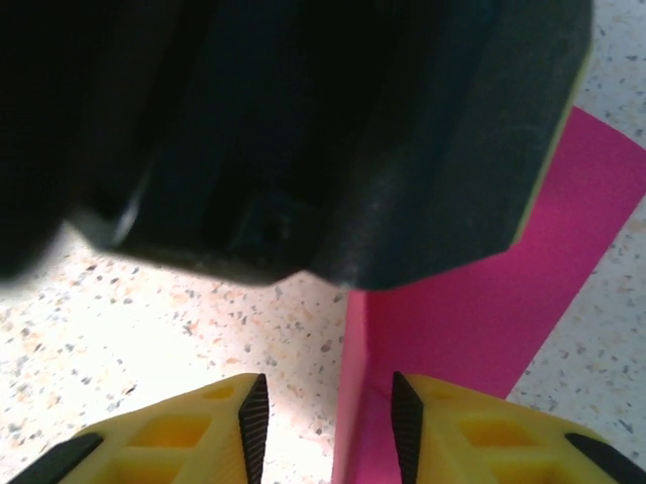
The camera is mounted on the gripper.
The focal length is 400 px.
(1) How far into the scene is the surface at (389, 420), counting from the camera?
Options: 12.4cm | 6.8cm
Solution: 12.4cm
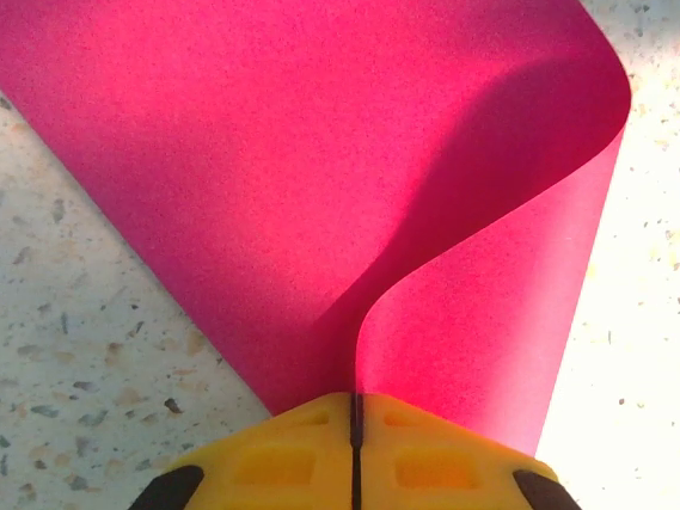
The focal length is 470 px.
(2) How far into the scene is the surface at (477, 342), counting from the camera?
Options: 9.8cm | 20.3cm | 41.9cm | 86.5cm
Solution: 9.8cm
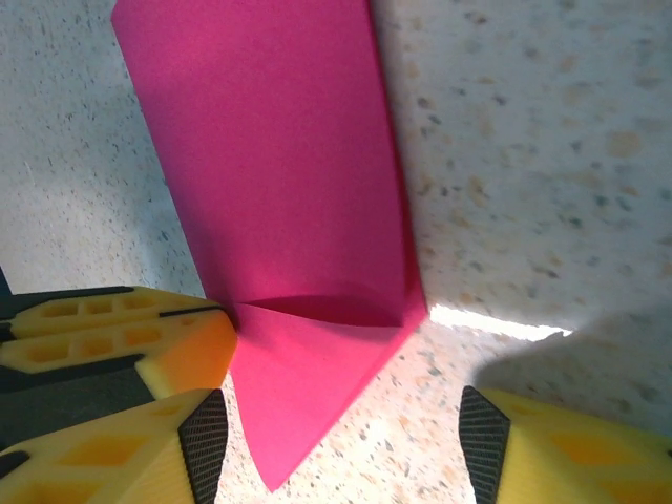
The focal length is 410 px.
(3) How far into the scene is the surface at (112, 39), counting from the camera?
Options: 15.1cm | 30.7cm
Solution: 15.1cm
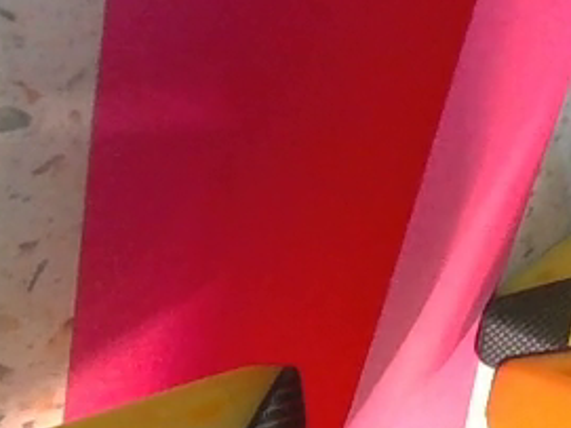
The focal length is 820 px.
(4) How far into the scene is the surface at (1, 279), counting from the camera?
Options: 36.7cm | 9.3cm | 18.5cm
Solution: 9.3cm
